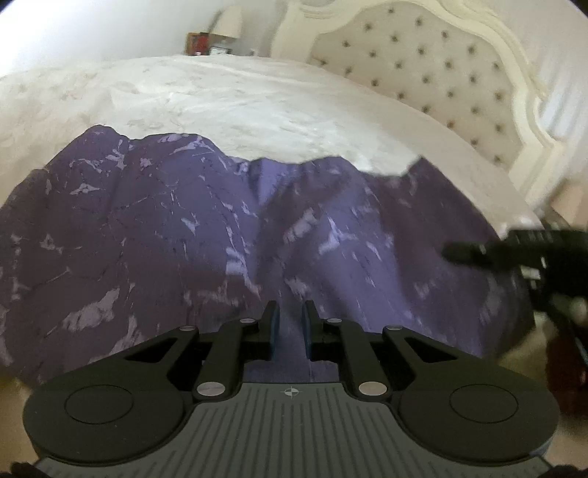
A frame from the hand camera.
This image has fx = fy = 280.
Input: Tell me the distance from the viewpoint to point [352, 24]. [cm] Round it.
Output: about 106 cm
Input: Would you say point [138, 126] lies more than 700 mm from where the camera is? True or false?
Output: false
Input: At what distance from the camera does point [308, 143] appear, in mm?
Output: about 458 mm
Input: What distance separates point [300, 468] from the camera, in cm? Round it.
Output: about 4 cm
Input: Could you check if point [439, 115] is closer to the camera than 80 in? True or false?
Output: true
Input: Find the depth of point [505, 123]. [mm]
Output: about 951 mm
